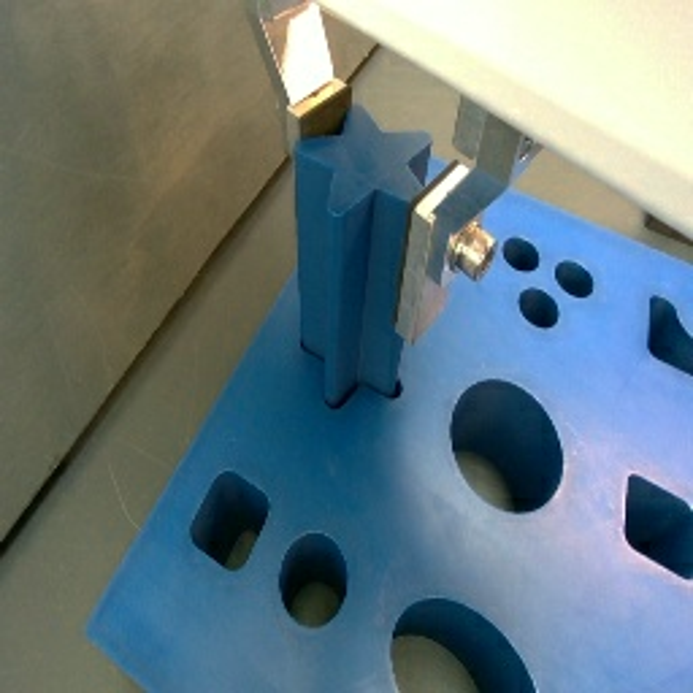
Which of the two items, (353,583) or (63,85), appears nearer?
(353,583)

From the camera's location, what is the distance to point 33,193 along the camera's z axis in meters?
0.198

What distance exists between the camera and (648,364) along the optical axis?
180mm

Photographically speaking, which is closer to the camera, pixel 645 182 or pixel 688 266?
pixel 645 182

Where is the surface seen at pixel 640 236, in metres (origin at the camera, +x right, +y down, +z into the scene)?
(0.209, -0.059, 0.290)

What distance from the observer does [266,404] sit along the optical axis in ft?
0.545

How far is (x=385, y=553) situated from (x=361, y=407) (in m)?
0.043

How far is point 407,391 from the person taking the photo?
17.0cm

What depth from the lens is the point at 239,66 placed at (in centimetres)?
28.3

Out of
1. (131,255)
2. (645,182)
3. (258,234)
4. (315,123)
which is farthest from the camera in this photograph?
(258,234)

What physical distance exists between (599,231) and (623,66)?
17.8 centimetres

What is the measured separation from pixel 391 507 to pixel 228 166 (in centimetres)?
20.1

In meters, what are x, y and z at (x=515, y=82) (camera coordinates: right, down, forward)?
(0.030, -0.034, 0.072)

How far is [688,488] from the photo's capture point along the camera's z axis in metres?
0.154

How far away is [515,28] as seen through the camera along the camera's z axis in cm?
7.2

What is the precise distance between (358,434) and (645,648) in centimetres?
10.3

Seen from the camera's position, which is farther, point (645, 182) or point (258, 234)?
point (258, 234)

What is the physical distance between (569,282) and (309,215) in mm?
149

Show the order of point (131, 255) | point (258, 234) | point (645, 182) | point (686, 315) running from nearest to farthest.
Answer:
point (645, 182) < point (686, 315) < point (131, 255) < point (258, 234)

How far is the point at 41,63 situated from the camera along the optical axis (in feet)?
0.670

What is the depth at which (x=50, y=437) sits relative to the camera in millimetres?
194

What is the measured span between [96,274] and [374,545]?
0.171 m

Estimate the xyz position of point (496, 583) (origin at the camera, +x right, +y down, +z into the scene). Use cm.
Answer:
(5.2, 5.7, 13.8)
